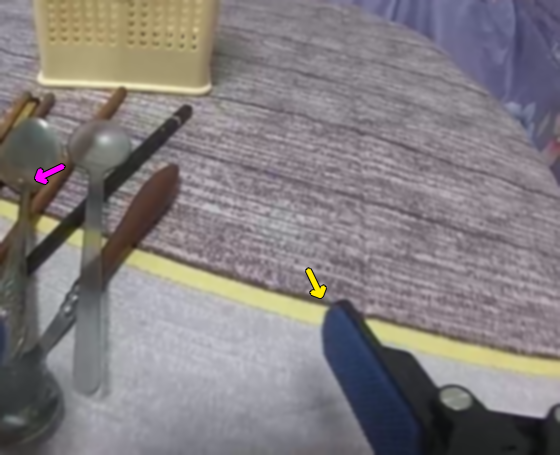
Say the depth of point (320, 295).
8.0 in

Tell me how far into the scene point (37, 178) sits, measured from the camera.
8.2 in

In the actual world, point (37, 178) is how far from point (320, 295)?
6.1 in

